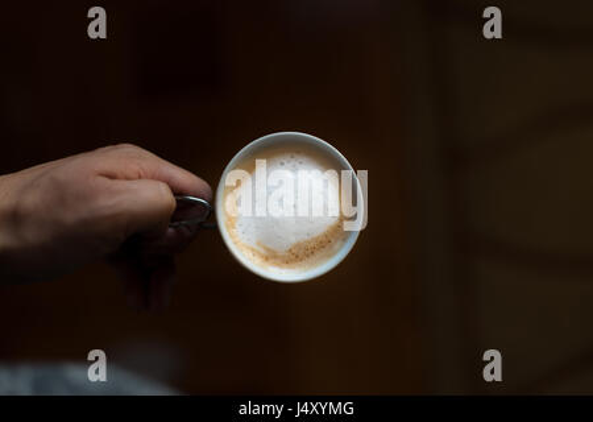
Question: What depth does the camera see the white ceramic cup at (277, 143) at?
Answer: I'd estimate 46.1 centimeters.

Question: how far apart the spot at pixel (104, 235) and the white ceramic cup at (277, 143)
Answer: The distance is about 11.0 centimeters.

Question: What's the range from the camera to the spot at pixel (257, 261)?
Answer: The spot at pixel (257, 261) sits about 45.9 centimeters away.

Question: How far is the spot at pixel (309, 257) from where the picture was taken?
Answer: About 46.3 centimeters.

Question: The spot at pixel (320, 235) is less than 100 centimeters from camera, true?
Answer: Yes.

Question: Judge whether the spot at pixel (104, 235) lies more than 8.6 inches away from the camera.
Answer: Yes.

